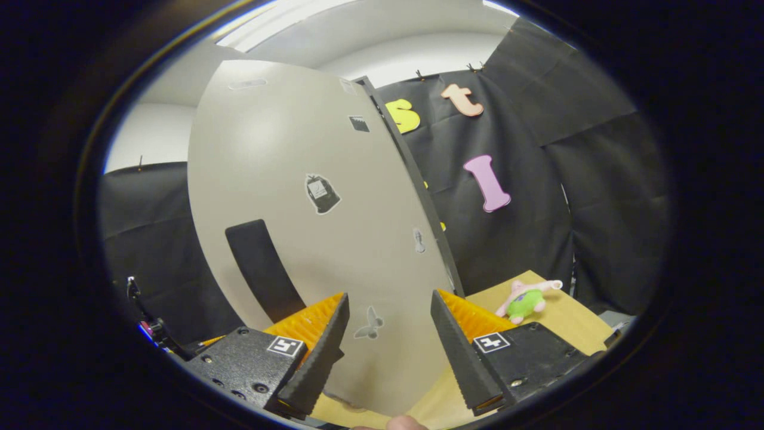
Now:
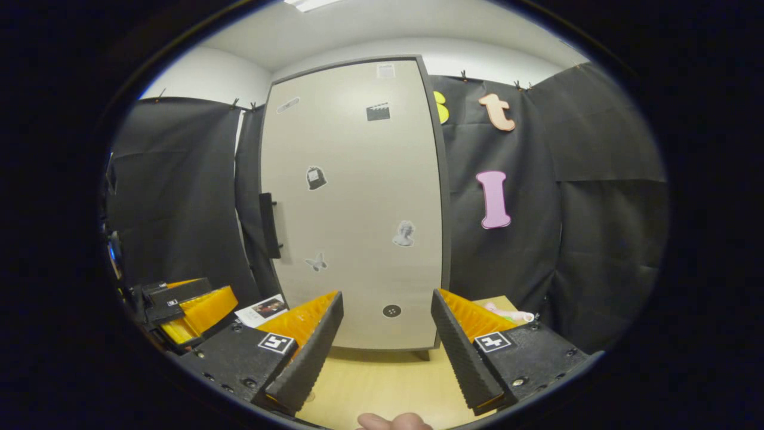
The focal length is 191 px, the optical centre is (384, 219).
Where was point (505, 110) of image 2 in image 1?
[468, 96]
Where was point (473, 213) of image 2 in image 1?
[472, 201]
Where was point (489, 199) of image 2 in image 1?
[482, 184]
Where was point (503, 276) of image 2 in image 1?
[523, 251]
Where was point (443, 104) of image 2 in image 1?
[410, 109]
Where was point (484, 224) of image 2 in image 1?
[487, 209]
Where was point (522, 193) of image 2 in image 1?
[513, 168]
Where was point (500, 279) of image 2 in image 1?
[521, 254]
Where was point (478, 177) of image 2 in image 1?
[466, 166]
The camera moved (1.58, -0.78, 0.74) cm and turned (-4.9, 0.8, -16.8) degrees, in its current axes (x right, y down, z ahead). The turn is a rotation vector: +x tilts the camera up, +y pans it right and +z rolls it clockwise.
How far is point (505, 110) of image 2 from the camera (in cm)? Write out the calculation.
In image 1: (468, 96)
Lens distortion: too large to triangulate
Depth by eye: about 58.8 cm
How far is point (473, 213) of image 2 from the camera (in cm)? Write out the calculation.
In image 1: (472, 201)
Lens distortion: too large to triangulate
Depth by eye: about 67.3 cm
